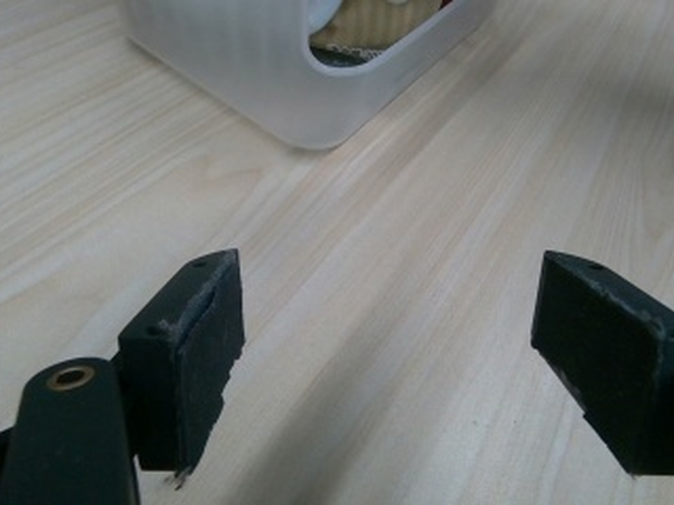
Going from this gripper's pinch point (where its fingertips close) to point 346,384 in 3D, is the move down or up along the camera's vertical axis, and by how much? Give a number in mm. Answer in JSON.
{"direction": "down", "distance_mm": 37}

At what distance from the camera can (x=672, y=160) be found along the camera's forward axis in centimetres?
25.7

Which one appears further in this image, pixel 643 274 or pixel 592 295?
pixel 643 274

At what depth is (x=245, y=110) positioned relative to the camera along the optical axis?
0.678 ft

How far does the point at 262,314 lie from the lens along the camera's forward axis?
0.538 feet

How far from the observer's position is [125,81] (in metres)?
0.22

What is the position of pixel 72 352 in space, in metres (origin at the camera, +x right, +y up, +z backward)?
(-0.084, -0.032, -0.147)

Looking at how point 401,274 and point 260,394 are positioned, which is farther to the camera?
point 401,274

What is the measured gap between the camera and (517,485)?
14.6 cm

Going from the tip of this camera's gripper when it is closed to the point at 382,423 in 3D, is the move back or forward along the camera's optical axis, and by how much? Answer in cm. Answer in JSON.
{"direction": "forward", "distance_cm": 3.7}

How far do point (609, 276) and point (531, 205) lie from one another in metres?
0.14

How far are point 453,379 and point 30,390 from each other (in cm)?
13.3

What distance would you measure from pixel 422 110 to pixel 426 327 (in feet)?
0.42

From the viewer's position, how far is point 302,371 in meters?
0.15

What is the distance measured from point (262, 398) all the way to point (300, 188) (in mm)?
91

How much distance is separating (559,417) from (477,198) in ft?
0.33

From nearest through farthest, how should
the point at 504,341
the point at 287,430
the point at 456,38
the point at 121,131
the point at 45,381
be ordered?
the point at 45,381 → the point at 287,430 → the point at 504,341 → the point at 121,131 → the point at 456,38

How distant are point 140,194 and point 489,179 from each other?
0.519 feet

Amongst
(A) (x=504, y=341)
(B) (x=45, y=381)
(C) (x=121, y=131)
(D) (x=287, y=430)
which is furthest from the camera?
(C) (x=121, y=131)

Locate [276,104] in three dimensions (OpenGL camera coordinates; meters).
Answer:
(-0.025, 0.061, -0.190)

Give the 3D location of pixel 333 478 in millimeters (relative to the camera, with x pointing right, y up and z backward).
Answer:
(-1, -69, -139)

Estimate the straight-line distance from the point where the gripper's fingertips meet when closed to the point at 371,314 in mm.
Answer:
60

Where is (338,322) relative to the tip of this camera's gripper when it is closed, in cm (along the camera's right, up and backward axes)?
(-1.2, -1.8, -5.4)

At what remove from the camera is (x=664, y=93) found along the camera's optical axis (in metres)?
0.30

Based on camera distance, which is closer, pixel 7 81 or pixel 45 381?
pixel 45 381

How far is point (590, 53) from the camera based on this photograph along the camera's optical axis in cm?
31.1

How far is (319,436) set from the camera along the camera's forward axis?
14.4 centimetres
